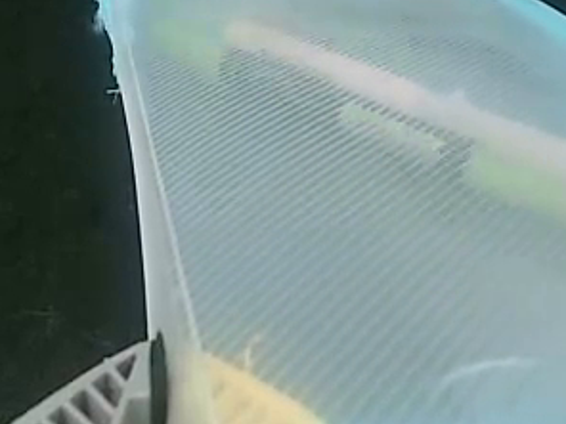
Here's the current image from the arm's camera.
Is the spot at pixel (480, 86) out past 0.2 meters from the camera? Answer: yes
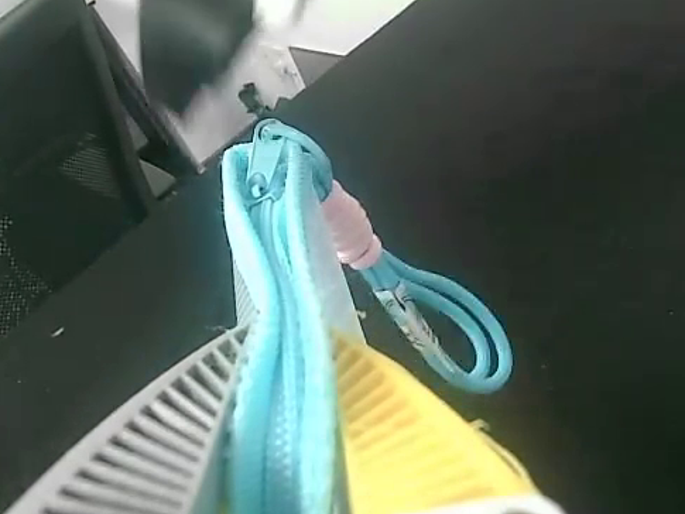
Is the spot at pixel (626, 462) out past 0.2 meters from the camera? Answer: yes
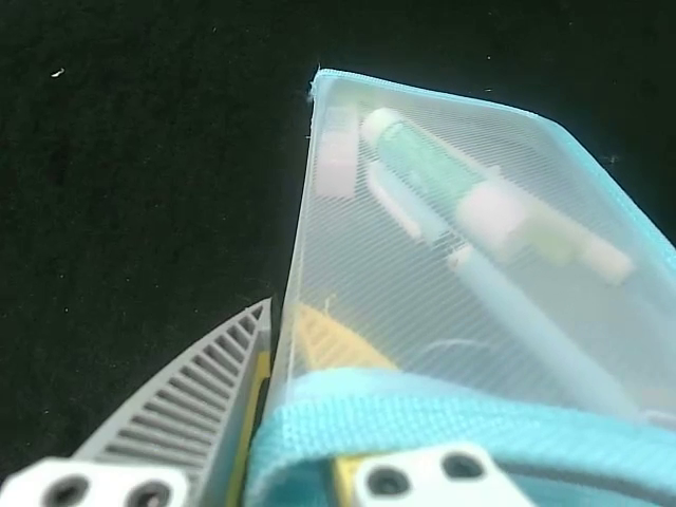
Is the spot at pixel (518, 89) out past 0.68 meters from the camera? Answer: no
